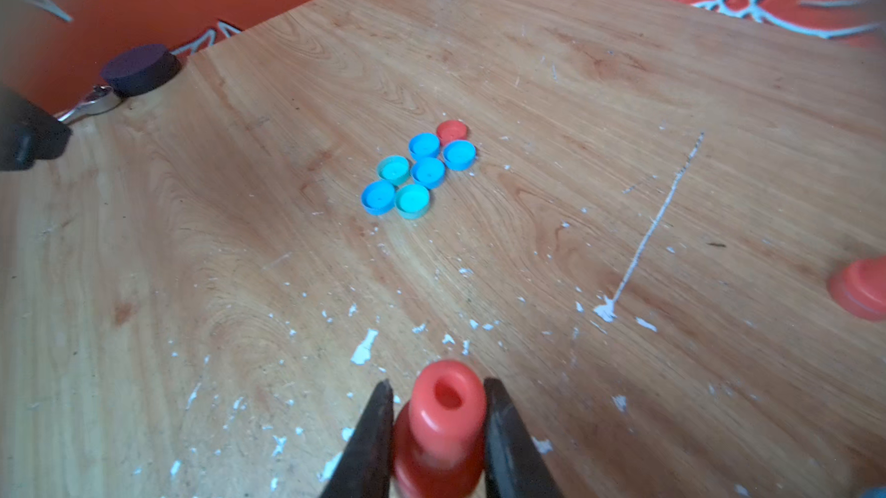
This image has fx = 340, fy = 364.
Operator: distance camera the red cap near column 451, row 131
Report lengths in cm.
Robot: I'd estimate 28.9 cm.
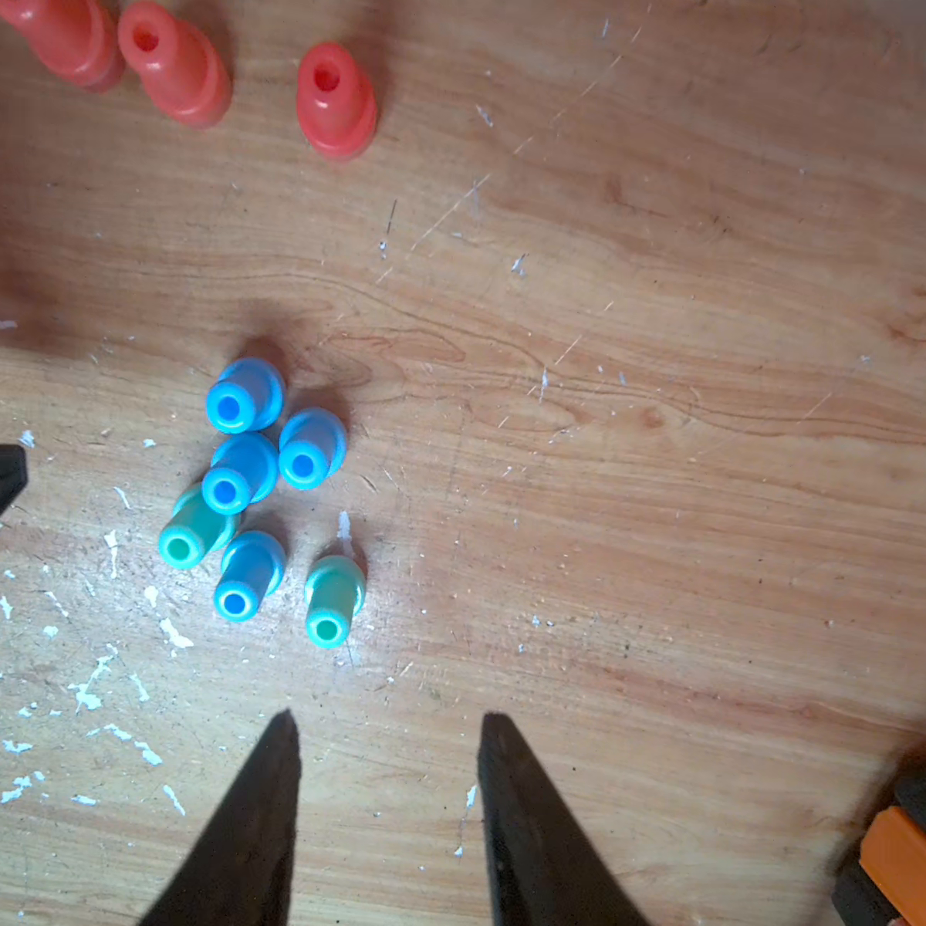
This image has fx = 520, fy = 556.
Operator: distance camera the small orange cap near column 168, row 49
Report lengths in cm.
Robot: I'd estimate 14.8 cm.
